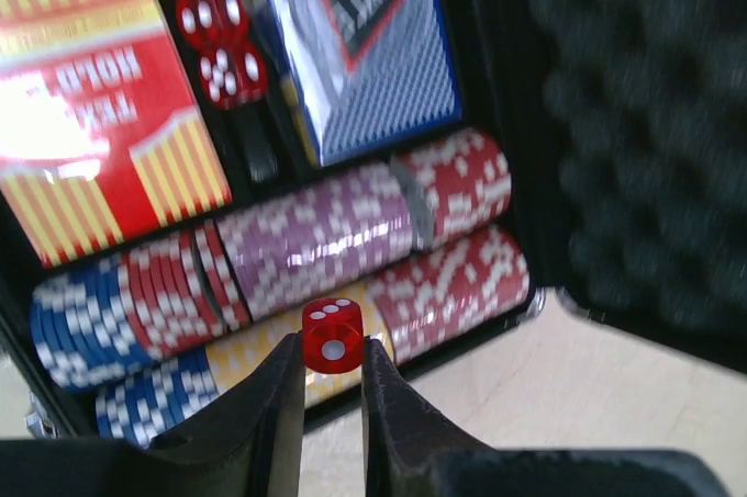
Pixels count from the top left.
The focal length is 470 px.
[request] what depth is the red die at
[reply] ~140 mm
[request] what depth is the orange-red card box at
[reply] ~145 mm
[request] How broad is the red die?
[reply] ~18 mm
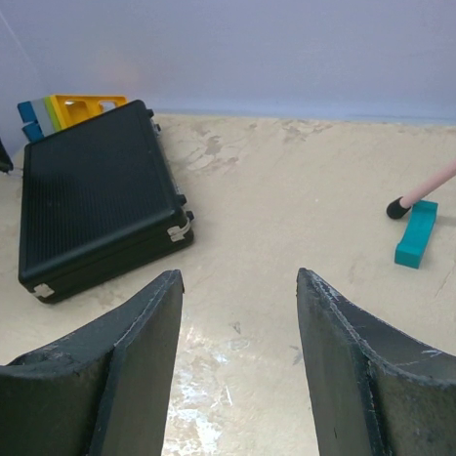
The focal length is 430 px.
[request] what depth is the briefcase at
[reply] ~544 mm
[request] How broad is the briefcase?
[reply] ~206 mm
